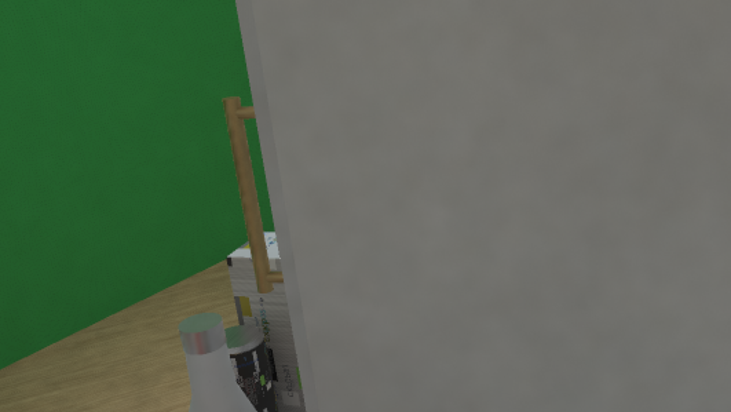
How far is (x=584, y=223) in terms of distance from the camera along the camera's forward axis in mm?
405

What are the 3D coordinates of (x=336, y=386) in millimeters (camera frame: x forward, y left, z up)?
(493, 19, -117)

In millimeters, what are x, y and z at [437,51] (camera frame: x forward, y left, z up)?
(399, -38, 81)

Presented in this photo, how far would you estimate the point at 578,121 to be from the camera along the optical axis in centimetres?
38.8

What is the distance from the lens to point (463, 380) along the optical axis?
462 mm

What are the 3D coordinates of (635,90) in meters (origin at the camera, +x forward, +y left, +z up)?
(0.374, -0.135, 0.058)

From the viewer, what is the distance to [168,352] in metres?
2.73

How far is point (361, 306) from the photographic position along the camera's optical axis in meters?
0.47

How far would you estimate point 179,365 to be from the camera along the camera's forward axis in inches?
103.29

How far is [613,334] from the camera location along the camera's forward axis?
421 mm

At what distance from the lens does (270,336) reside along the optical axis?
744mm

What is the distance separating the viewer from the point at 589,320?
42.3 centimetres
